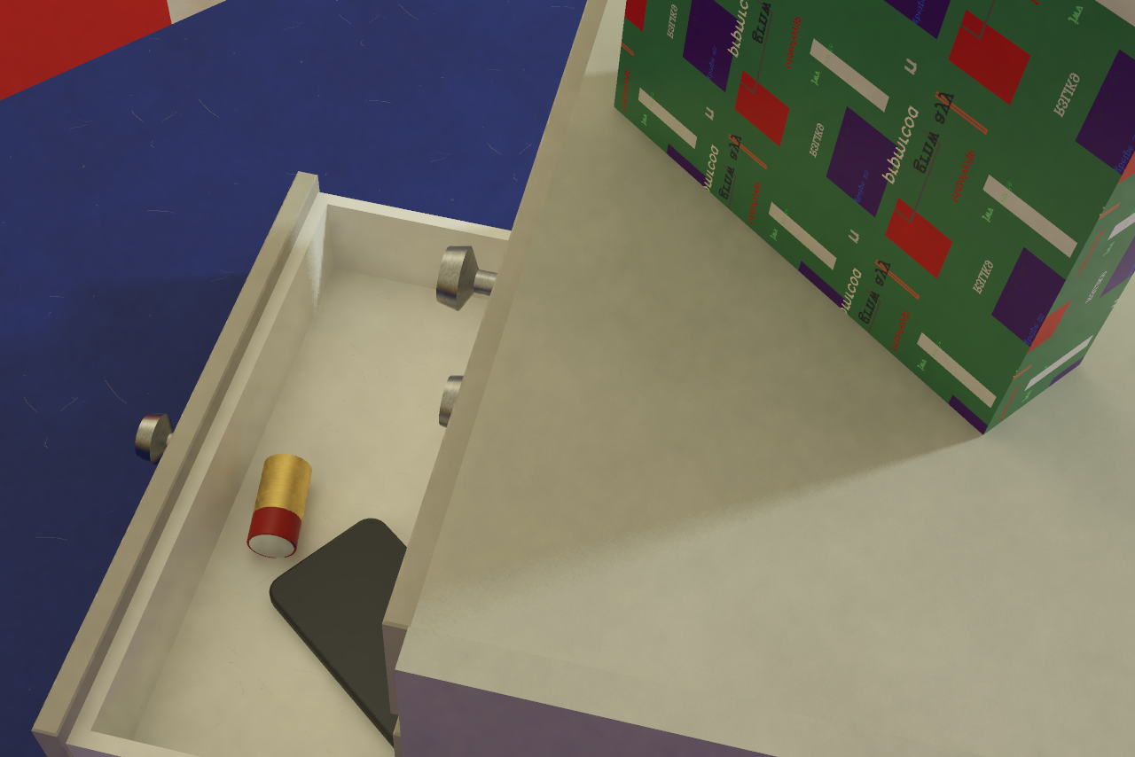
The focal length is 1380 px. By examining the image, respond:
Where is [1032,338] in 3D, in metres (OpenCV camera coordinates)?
(0.147, -0.013, 0.436)

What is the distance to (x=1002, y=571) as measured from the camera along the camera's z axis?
1.466 ft

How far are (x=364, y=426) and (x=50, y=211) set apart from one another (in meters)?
0.28

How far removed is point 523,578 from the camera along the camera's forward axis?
0.43m

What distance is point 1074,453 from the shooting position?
47.7 centimetres

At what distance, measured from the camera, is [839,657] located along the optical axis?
42.5 centimetres

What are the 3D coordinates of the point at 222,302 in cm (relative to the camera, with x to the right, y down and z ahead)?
(-21.5, -4.7, 85.8)

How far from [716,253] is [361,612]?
0.30 metres

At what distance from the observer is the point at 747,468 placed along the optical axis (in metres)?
0.47

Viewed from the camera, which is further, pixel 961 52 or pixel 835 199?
pixel 835 199

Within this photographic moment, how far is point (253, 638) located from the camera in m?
0.70

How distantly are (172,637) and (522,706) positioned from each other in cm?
34.0

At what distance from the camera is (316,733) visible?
0.68 metres

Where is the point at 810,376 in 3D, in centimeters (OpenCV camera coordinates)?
(8.6, -0.1, 49.0)

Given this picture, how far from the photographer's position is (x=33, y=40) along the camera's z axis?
187.9 centimetres

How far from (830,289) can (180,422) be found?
0.35 meters

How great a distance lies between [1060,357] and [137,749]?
0.42 metres

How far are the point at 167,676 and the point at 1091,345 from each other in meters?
0.46

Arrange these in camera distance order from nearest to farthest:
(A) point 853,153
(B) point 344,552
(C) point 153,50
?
1. (A) point 853,153
2. (B) point 344,552
3. (C) point 153,50

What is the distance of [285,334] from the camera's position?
0.78 m

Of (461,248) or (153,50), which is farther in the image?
(153,50)

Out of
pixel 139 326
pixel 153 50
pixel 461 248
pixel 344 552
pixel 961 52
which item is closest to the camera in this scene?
pixel 961 52

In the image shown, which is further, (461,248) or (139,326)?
(139,326)
